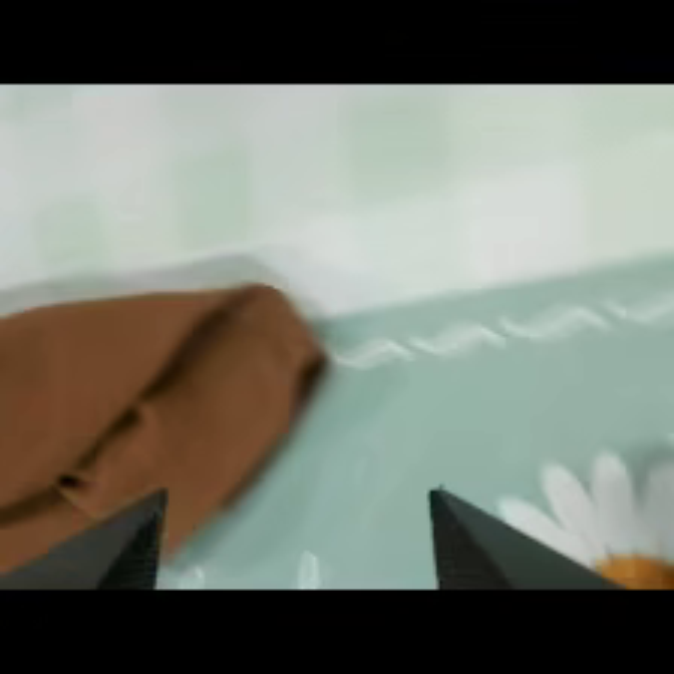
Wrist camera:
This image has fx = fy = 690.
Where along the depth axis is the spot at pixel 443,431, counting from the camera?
Approx. 28.9 cm.

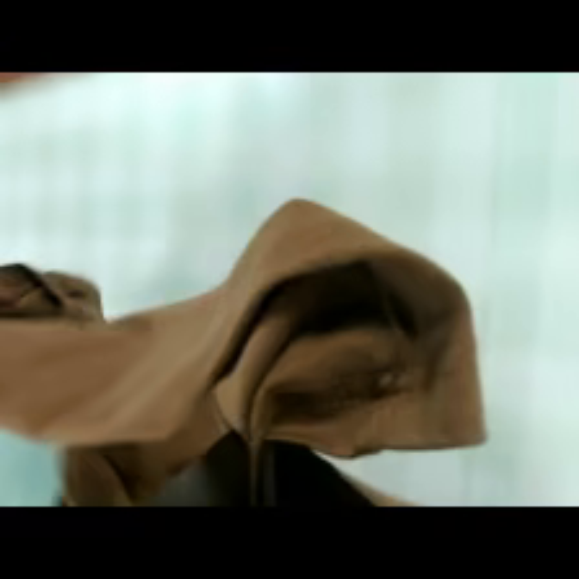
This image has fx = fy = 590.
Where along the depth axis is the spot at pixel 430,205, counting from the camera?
Approx. 40.6 cm.

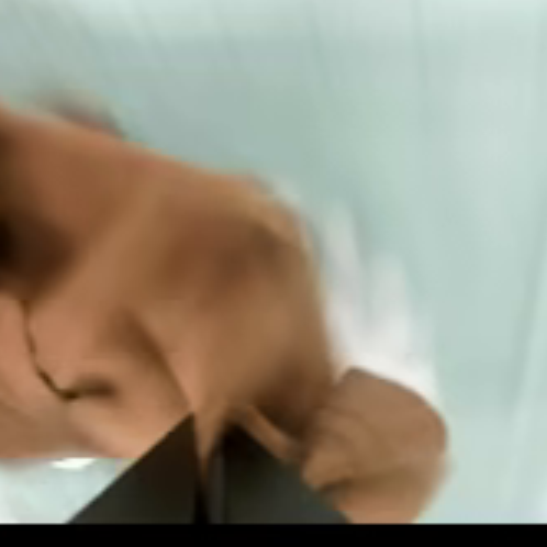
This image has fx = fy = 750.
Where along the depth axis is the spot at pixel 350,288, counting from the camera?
Approx. 30.3 cm.

